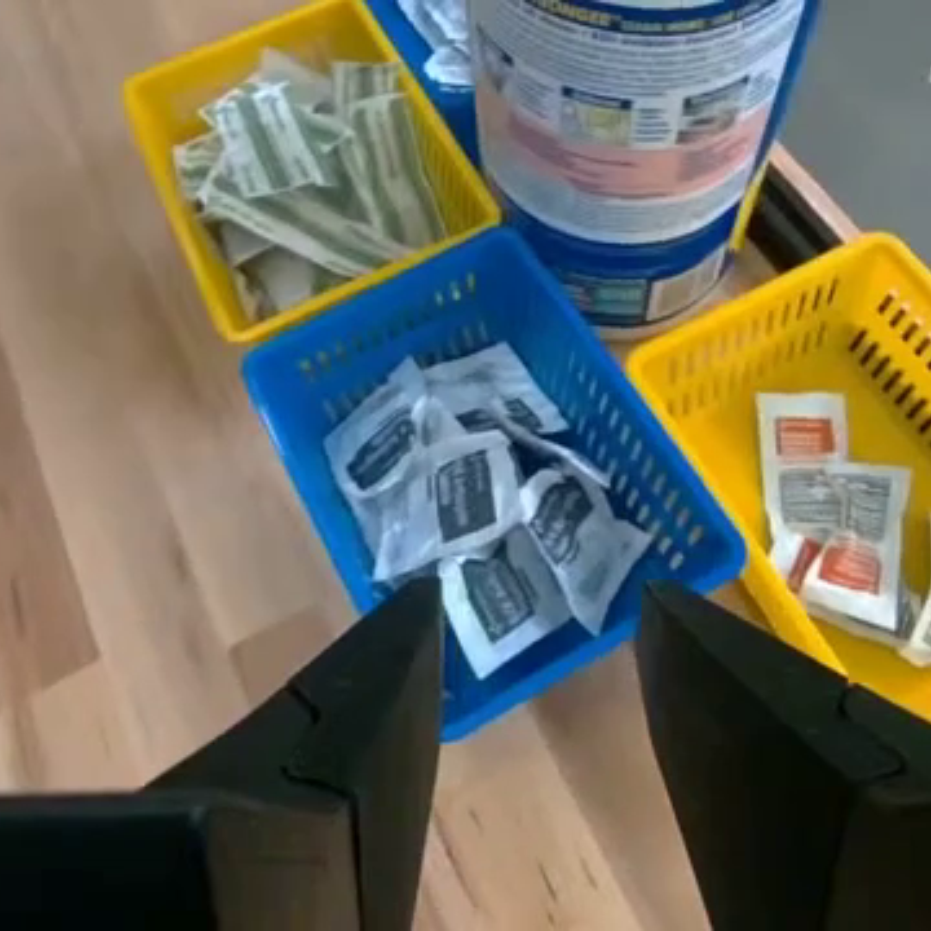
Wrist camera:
If a pan meant to centre the yellow bin at <854, 327> went the right way but far too far, which edge of the view would the yellow bin at <854, 327> drift toward, right or left?
left
If the yellow bin at <854, 327> were dragged vertically to the bottom of the photo, would the bottom-right quarter contain it?
yes
